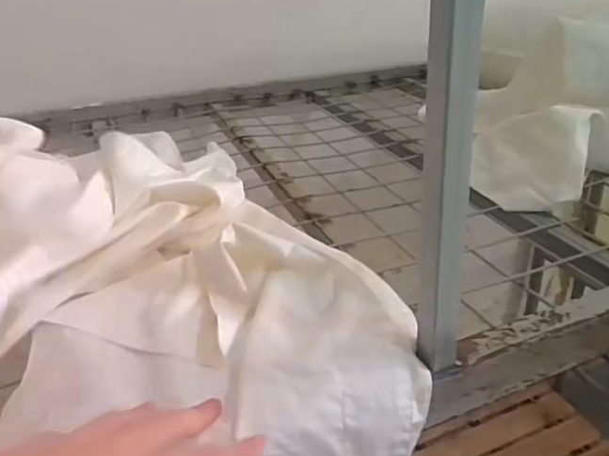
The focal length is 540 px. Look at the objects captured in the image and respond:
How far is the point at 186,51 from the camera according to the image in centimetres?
152.2

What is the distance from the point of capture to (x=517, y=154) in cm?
63.9

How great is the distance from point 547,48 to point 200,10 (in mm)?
1019

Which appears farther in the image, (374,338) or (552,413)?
(552,413)

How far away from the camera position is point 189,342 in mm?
408

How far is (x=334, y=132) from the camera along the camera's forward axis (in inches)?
36.20

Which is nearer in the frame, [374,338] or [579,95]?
[374,338]

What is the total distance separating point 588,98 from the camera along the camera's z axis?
2.228 ft

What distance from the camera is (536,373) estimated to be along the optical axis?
1.336 ft

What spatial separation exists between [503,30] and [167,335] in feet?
2.59

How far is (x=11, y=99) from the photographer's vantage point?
1.45 meters

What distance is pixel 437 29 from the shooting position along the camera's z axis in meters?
0.27

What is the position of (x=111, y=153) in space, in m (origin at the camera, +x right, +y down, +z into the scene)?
(-0.210, -0.082, 0.603)

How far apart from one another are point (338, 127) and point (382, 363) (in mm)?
643

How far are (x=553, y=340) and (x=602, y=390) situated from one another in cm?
145.1

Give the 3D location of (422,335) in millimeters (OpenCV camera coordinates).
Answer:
(81, 73, 366)

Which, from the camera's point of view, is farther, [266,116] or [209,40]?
[209,40]

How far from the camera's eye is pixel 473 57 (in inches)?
10.51

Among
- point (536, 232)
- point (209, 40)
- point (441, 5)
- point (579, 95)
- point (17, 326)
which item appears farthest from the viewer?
point (209, 40)

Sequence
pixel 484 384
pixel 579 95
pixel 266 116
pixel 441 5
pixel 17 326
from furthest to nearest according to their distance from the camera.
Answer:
pixel 266 116
pixel 579 95
pixel 17 326
pixel 484 384
pixel 441 5

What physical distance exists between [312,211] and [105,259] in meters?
0.24

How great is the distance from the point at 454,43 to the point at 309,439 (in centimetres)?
24.2

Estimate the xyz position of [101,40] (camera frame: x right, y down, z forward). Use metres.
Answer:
(-0.547, -0.508, 1.483)
